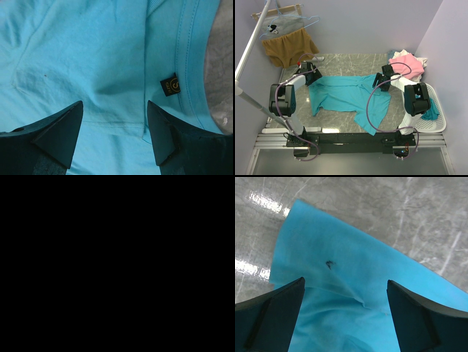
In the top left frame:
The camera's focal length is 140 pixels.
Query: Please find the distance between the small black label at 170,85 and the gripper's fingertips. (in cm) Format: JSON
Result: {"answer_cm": 5.9}
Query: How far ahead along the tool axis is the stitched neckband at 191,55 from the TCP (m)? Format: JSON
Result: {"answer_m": 0.017}
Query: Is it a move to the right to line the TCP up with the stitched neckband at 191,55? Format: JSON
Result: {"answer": true}
